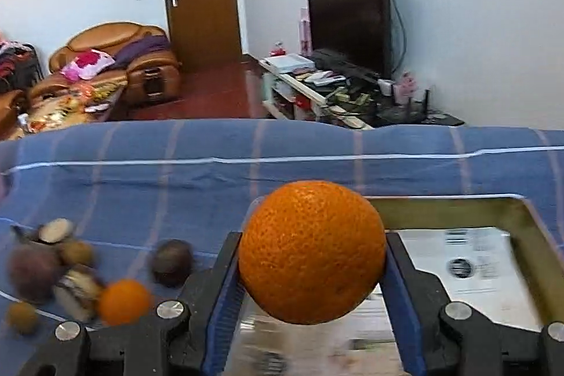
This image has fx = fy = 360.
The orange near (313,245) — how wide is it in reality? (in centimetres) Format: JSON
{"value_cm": 4.2}
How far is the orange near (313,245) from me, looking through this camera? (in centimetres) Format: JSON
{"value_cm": 9.2}
